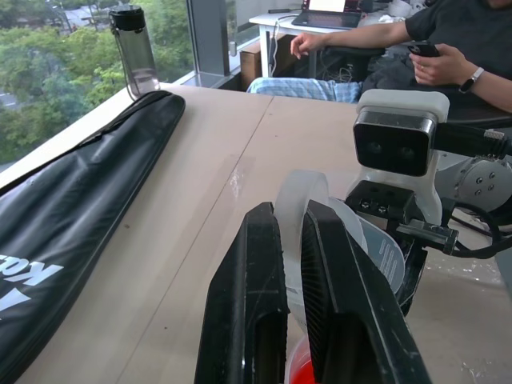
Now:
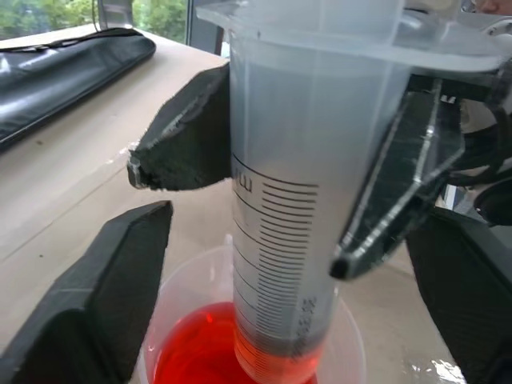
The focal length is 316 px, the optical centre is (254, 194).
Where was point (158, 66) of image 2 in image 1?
[193, 121]
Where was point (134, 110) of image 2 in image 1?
[191, 176]
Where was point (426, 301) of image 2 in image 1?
on the gripper
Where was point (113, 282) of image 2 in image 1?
on the gripper
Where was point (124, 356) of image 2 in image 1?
on the gripper
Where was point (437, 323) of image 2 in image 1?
on the gripper
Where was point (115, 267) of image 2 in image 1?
on the gripper
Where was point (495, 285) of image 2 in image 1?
on the gripper
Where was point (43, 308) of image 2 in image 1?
on the gripper
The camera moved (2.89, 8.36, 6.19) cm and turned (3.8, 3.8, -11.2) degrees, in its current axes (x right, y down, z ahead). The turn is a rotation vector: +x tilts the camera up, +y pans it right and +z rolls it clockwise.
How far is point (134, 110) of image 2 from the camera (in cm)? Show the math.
In image 1: (191, 176)
Lens distortion: small
Corrected for the turn = (191, 176) rotated by (-3.8, -3.8, 11.2) degrees = (172, 183)
Parallax in y = 183 - 110 = 73 px
Pixels from centre = 183 - 194 = -11 px
Depth = (focal length · move down - pixels from centre · move ahead) / parallax = (316 · 8.36 - (-11) · 6.19) / 73 = (2641.76 - (-68.09)) / 73 = 2709.85 / 73 = 37.1 cm
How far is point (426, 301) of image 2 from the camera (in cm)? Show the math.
In image 1: it moves with the camera, so can't triangulate
Estimated depth ≈ 8.1 cm
